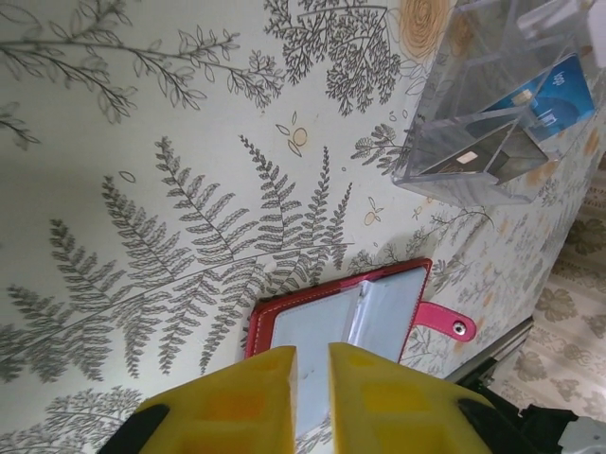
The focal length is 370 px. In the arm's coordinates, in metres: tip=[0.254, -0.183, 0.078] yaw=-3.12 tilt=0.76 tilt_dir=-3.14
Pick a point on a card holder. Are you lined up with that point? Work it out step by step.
Card holder: pixel (371, 309)
Spot straight below the gripper: (191, 265)
Offset right in the image ≈ 0.103 m
Offset up in the image ≈ -0.074 m
Image right, in the arm's axes = (cos(yaw), sin(yaw)) = (cos(-3.12), sin(-3.12)) = (-1.000, -0.022)
Image up, in the arm's axes = (-sin(yaw), cos(yaw)) = (0.022, -1.000)
Move = offset right × image right + offset up × image up = 0.103 × (-1.000, -0.022) + (-0.074) × (0.022, -1.000) = (-0.105, 0.072) m
New position = tip + move = (0.254, -0.183) + (-0.105, 0.072) = (0.149, -0.111) m
Length of the move = √((-0.105)² + 0.072²) = 0.127 m
Lined up (within 0.02 m)? 0.127 ≥ 0.02, so no
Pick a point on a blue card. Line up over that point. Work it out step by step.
Blue card: pixel (562, 103)
Spot straight below the gripper: (191, 265)
Offset right in the image ≈ 0.202 m
Offset up in the image ≈ 0.041 m
Image right, in the arm's axes = (cos(yaw), sin(yaw)) = (cos(-3.12), sin(-3.12)) = (-1.000, -0.022)
Image up, in the arm's axes = (-sin(yaw), cos(yaw)) = (0.022, -1.000)
Move = offset right × image right + offset up × image up = 0.202 × (-1.000, -0.022) + 0.041 × (0.022, -1.000) = (-0.201, -0.045) m
New position = tip + move = (0.254, -0.183) + (-0.201, -0.045) = (0.053, -0.228) m
Length of the move = √((-0.201)² + (-0.045)²) = 0.206 m
Lined up before the move (within 0.02 m)? 0.206 ≥ 0.02, so no
